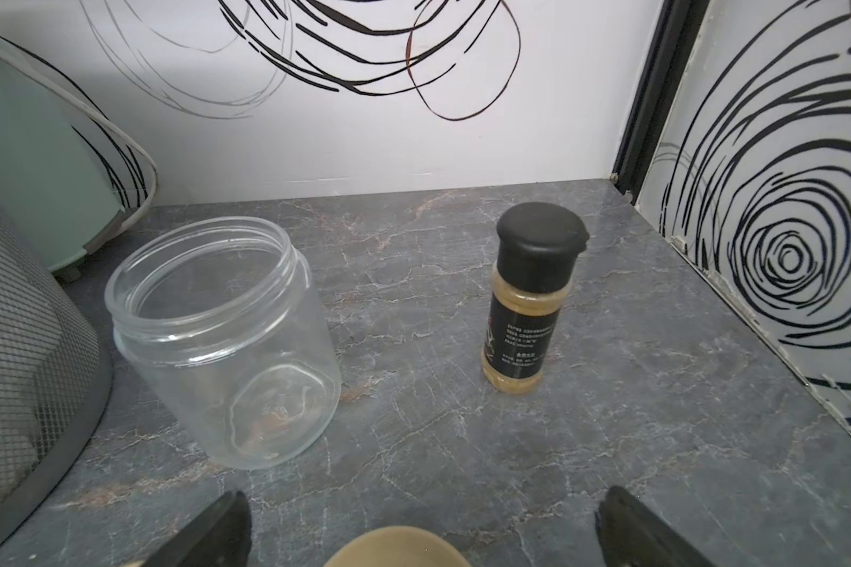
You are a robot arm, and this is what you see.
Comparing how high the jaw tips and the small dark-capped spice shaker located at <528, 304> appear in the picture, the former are lower.
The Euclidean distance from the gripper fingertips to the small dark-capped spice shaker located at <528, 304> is 0.109 m.
